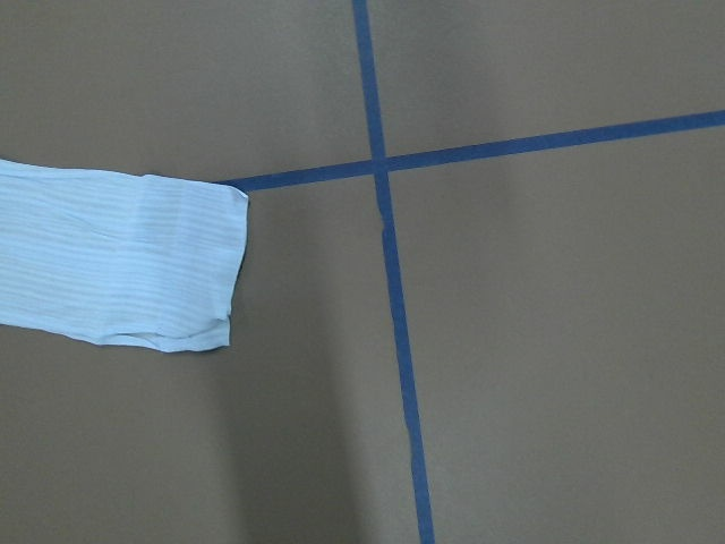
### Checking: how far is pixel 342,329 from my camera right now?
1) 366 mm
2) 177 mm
1) 366 mm

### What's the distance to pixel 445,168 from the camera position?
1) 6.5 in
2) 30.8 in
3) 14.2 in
3) 14.2 in

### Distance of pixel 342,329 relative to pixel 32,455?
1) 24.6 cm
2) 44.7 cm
1) 24.6 cm

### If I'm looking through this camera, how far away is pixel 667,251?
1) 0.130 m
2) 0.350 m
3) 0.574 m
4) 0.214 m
2) 0.350 m

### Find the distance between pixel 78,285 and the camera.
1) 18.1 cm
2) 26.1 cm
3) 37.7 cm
3) 37.7 cm

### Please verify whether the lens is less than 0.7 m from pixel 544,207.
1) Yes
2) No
1) Yes

